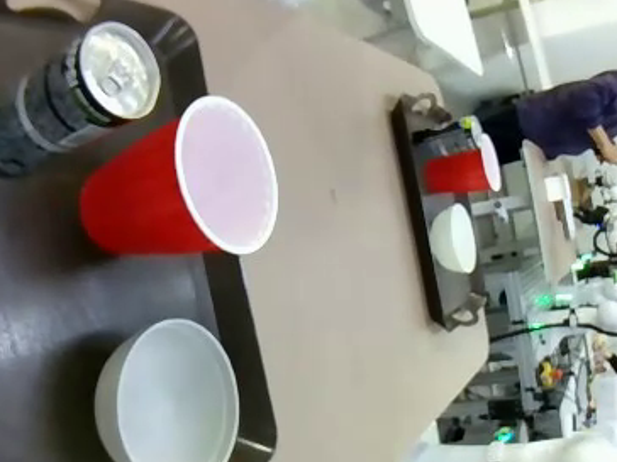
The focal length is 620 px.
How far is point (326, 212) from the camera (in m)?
0.711
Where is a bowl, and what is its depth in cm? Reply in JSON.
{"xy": [166, 412], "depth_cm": 41.3}
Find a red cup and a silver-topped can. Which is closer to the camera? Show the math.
Red cup: at (194, 188), depth: about 35.4 cm
Silver-topped can: at (104, 83), depth: about 27.1 cm
Compare the depths: 27.1 < 35.4
Closer: silver-topped can
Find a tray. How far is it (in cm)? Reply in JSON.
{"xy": [21, 307], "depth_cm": 33.6}
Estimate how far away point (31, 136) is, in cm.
29.3
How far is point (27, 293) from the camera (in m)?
0.343
